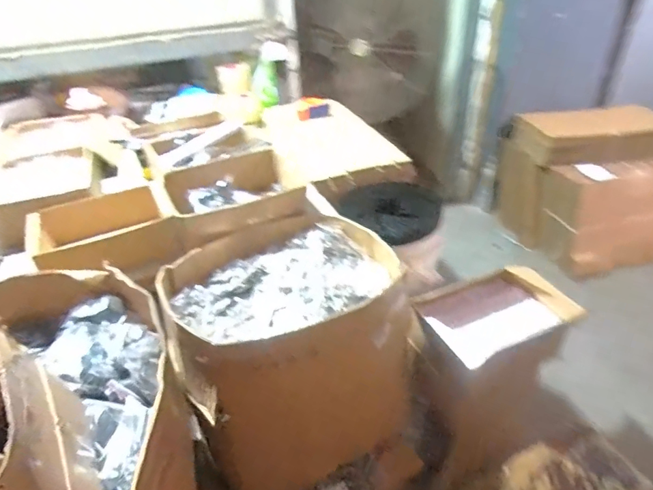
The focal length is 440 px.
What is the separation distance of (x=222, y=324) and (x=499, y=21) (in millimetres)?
2177

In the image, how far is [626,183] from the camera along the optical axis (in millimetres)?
2020

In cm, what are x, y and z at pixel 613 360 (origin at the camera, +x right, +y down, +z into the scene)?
(150.3, 60.7, 227.1)

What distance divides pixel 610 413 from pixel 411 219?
187.4 cm

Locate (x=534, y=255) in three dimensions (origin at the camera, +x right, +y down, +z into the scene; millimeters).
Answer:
(1114, 57, 2325)

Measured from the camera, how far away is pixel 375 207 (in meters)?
1.14

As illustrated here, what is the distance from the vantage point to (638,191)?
2.03 m

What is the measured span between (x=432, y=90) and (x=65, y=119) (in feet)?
6.12

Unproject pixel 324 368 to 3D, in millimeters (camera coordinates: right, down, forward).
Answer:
(-4, 225, 796)

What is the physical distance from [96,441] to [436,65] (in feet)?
7.98

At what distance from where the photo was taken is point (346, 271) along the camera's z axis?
0.97 metres

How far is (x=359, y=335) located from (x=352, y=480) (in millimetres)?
393

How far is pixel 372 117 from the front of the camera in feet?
8.61

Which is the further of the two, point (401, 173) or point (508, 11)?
point (508, 11)

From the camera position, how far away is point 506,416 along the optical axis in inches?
42.13

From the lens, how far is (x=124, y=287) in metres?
0.89

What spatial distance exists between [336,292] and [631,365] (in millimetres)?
2176

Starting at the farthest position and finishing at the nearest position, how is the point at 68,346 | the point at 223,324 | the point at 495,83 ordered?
the point at 495,83 > the point at 223,324 > the point at 68,346

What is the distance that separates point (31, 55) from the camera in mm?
1558

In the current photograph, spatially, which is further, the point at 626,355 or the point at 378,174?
the point at 626,355

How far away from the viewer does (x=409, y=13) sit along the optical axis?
245.5 cm

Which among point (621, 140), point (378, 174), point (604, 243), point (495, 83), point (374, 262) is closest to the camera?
point (374, 262)

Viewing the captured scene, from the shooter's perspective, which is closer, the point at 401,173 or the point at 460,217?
the point at 401,173
